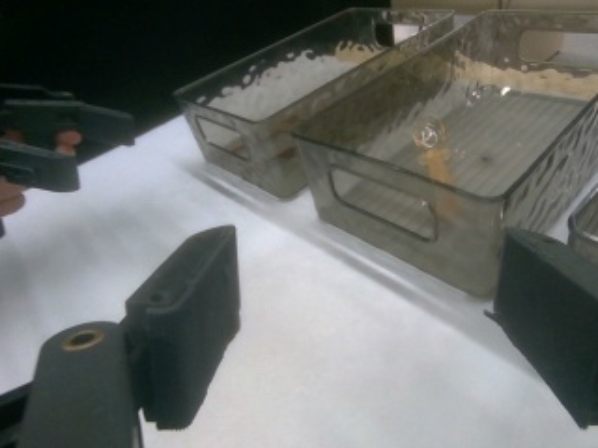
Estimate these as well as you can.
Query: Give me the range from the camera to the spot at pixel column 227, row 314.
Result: Roughly 3.4 inches.
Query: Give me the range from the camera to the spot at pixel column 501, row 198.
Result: Roughly 7.0 inches.
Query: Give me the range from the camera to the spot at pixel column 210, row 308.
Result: Roughly 3.1 inches.
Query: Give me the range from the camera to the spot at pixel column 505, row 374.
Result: Roughly 7.6 inches.
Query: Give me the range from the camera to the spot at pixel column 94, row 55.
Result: Roughly 20.8 inches.
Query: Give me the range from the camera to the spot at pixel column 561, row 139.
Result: Roughly 7.9 inches.
